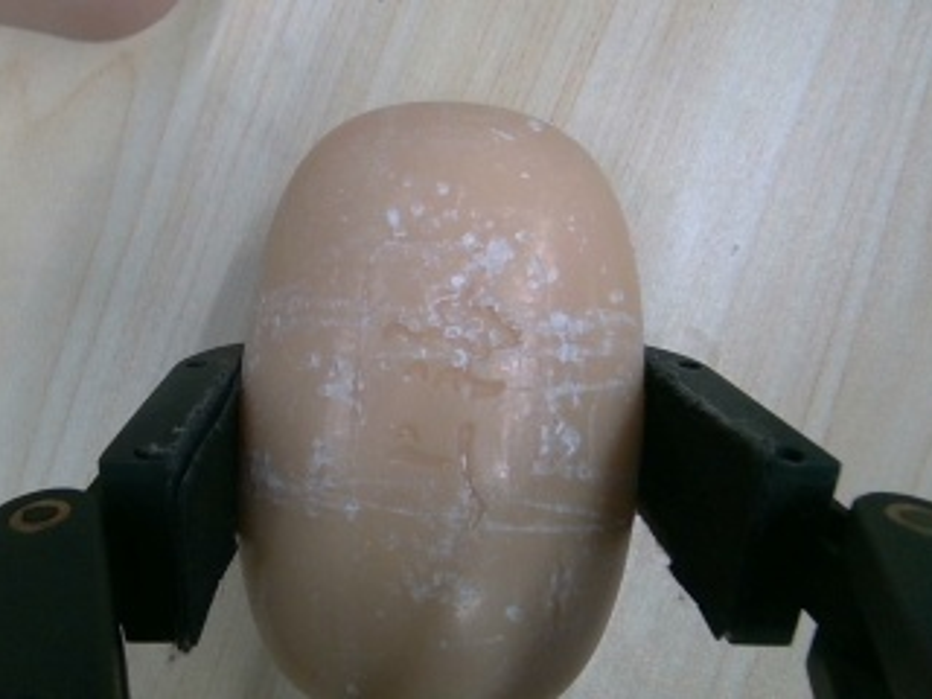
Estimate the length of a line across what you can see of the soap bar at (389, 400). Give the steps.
Actual size ≈ 5.2 cm
Edges: (243, 400), (642, 400)
Apparent size = 642 − 243 = 399 px
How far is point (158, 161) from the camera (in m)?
0.127
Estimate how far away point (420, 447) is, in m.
0.072
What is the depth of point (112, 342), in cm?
12.7
